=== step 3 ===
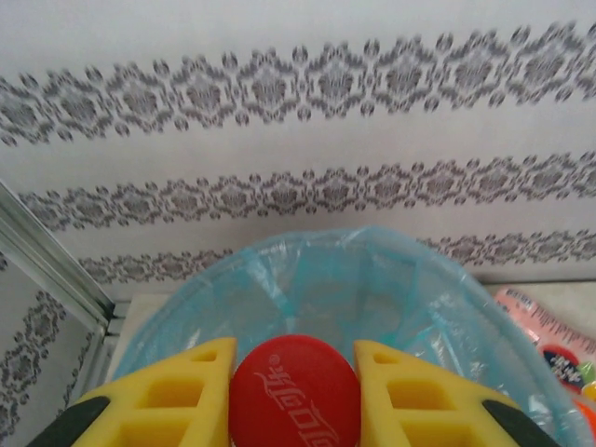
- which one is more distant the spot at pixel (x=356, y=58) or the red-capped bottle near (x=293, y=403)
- The spot at pixel (x=356, y=58)
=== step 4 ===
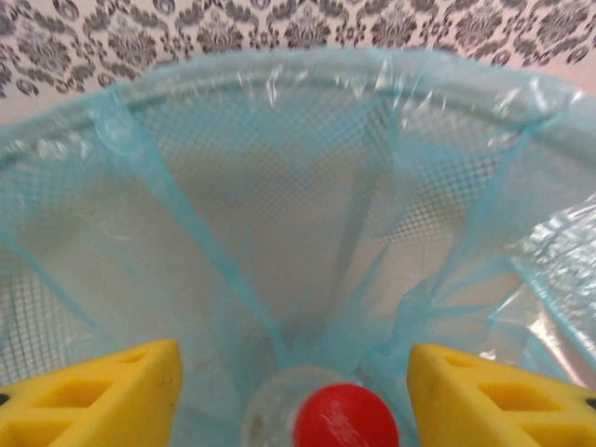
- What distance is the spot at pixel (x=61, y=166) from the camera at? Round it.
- 12 centimetres
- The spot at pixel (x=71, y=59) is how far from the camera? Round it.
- 25 centimetres
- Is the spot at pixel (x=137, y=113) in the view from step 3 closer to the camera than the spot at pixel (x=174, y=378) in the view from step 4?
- No
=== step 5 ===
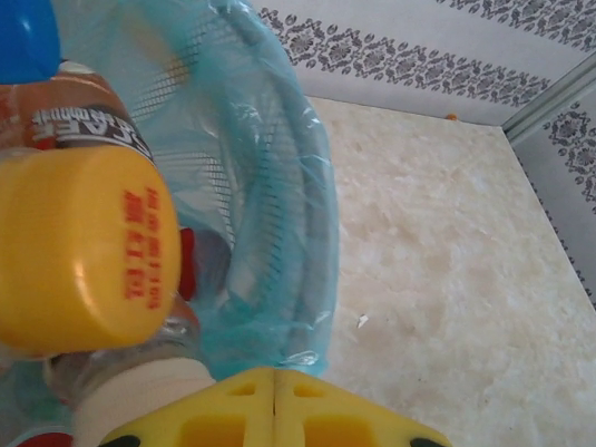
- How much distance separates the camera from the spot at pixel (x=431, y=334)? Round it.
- 52 centimetres
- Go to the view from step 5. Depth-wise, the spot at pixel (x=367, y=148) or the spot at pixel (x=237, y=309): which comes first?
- The spot at pixel (x=237, y=309)
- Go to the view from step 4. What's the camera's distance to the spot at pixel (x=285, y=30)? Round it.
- 25 centimetres
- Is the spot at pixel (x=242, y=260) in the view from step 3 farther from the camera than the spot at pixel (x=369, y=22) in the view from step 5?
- No
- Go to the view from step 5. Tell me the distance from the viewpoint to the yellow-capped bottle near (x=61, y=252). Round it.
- 5 centimetres
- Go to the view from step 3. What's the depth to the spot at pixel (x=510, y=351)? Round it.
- 21 centimetres
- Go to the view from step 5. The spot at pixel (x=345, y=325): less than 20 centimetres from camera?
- No
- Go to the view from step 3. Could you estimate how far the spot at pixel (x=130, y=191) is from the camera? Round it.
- 42 centimetres
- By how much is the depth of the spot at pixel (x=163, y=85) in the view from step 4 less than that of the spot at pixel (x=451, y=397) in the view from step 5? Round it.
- 37 centimetres
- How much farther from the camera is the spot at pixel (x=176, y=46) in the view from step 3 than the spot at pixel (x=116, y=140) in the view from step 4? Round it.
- 18 centimetres
